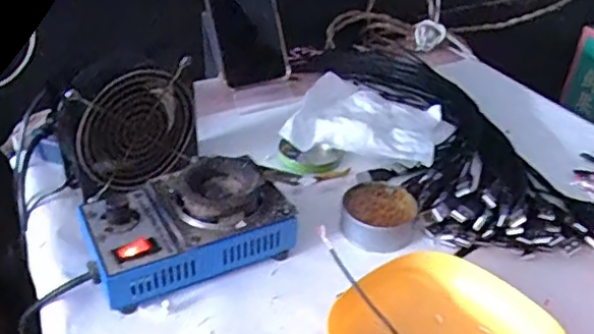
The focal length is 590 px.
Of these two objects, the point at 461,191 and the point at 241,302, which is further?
the point at 461,191

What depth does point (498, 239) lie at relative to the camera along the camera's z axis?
0.488 metres

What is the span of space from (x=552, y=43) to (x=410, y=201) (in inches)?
22.74

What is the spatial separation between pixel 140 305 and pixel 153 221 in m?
0.063

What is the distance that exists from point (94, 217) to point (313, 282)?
17.8 centimetres

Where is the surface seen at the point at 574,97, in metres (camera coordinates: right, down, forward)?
(0.503, -0.126, 1.063)

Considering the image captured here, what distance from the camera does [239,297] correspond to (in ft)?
1.445

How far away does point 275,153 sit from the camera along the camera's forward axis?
60.5 cm

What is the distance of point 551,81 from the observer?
1054 mm

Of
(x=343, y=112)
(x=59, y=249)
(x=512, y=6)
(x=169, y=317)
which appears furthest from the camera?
(x=512, y=6)

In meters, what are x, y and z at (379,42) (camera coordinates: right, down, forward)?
(0.112, -0.168, 0.791)

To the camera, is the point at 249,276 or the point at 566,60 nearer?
the point at 249,276

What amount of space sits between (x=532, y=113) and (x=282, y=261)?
0.371 m

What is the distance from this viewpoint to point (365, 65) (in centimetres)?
72.7

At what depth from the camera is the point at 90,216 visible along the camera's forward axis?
451 millimetres

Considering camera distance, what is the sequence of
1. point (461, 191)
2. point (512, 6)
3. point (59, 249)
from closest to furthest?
point (59, 249), point (461, 191), point (512, 6)

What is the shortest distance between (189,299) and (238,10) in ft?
1.179

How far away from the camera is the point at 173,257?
0.419 meters

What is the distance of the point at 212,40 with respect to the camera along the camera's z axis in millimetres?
688

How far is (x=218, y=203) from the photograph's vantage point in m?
0.441

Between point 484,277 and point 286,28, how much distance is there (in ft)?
1.513

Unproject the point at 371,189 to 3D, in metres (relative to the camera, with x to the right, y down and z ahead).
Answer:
(0.066, 0.020, 0.521)

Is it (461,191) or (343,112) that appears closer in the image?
(461,191)
